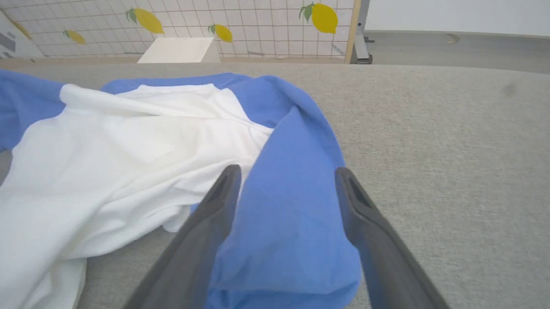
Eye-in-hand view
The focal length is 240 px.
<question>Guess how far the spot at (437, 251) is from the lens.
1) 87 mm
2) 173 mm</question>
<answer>2) 173 mm</answer>
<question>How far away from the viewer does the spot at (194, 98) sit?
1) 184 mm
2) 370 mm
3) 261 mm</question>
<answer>3) 261 mm</answer>
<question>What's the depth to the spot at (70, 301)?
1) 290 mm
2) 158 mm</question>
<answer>2) 158 mm</answer>
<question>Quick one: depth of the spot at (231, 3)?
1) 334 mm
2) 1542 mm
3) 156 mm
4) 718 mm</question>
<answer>4) 718 mm</answer>
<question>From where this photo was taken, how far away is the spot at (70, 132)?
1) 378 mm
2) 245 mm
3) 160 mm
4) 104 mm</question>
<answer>2) 245 mm</answer>
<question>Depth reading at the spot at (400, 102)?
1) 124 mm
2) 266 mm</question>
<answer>2) 266 mm</answer>
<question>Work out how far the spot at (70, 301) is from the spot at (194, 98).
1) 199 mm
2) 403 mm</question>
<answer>1) 199 mm</answer>
